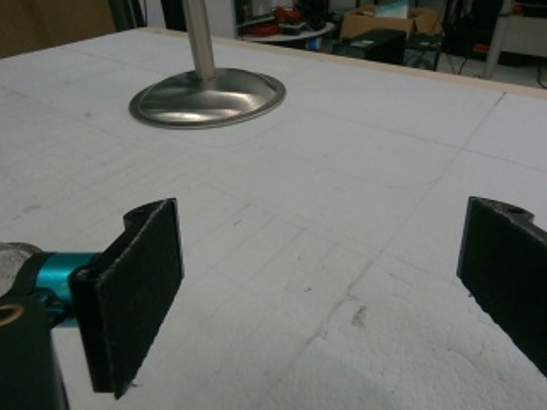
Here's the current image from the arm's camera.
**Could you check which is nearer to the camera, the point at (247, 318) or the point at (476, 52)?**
The point at (247, 318).

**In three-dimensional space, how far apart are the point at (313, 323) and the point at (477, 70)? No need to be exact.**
2.37 m.

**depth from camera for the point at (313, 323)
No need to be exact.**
0.15 m.

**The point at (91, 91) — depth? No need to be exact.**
0.39 m.

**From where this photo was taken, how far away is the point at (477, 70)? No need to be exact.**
2.06 m.

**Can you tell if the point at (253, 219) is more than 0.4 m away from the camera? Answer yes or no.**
No.

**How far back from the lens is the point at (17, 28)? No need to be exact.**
1.48 m.

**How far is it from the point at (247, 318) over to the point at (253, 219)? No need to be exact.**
0.06 m.

